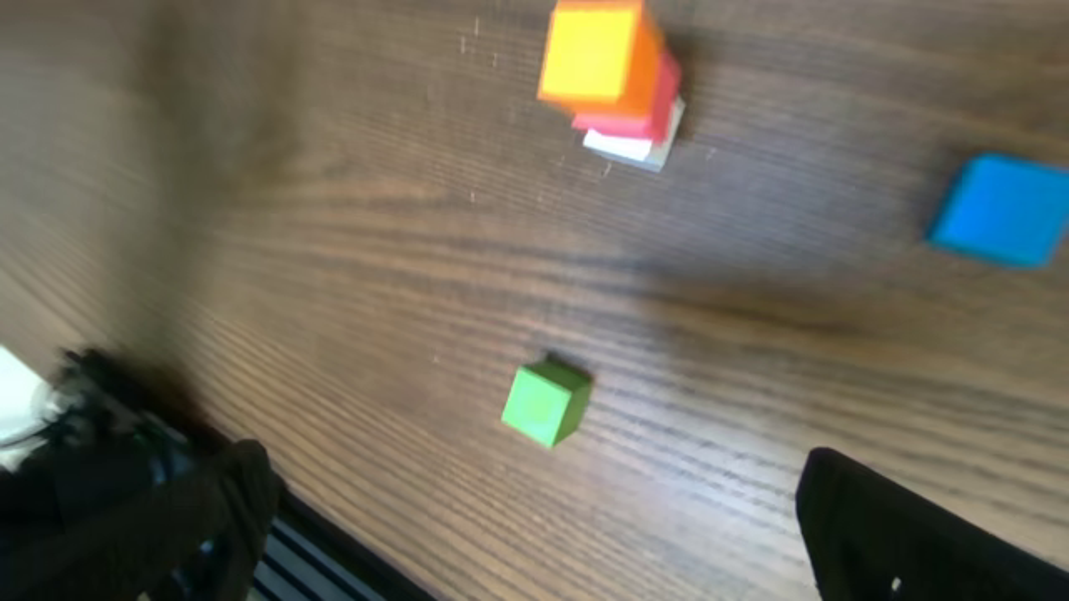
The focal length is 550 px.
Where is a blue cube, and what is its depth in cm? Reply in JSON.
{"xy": [999, 211], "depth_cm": 15.3}
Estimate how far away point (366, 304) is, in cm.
30.1
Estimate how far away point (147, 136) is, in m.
0.39
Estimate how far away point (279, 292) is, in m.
0.33
